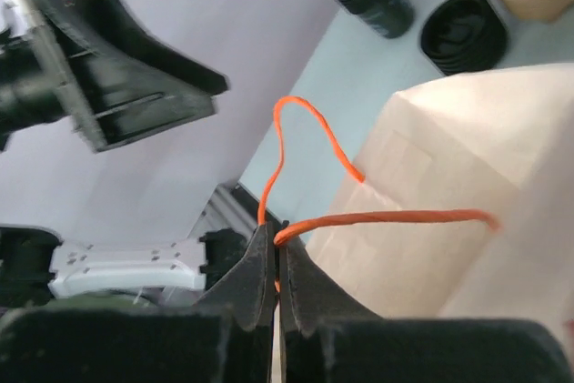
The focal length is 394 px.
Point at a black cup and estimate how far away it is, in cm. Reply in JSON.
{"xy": [370, 0], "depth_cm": 56.5}
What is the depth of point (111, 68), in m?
0.250
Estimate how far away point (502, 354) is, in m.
0.032
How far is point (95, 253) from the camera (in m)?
0.521
